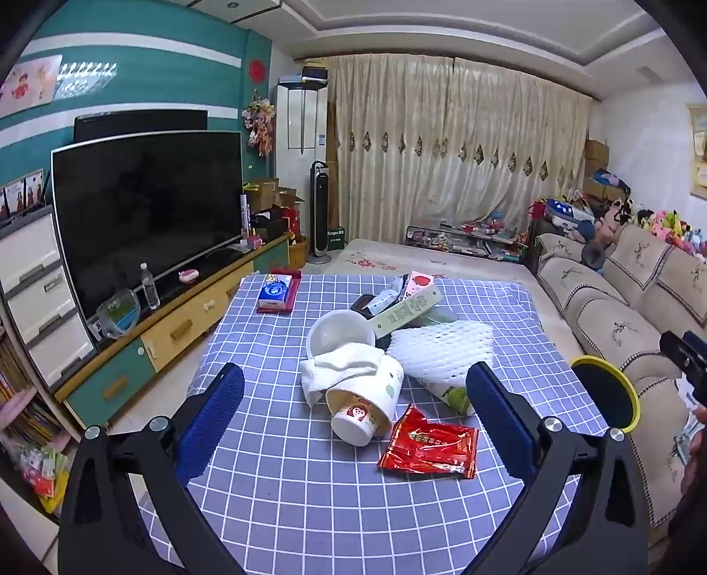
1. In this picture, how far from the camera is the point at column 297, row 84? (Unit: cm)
199.4 cm
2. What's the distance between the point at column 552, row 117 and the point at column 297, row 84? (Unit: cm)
265.7 cm
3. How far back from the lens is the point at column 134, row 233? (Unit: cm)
109.0 cm
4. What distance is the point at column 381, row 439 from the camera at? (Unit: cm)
27.3 cm
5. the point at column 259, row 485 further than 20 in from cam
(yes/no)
no
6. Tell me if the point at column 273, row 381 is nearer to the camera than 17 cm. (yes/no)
no
